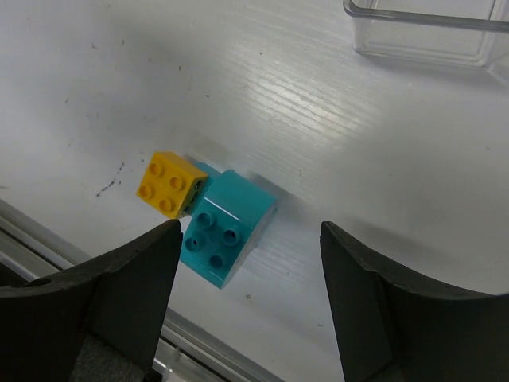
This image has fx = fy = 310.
> In the camera's view, shifting the gripper which way, left or right, would narrow the sideways gap to the yellow brick at column 169, row 185?
left
> If a pan meant to centre the yellow brick at column 169, row 185 went the wrong way, which edge of the view would the yellow brick at column 169, row 185 drift toward, right or left?
left
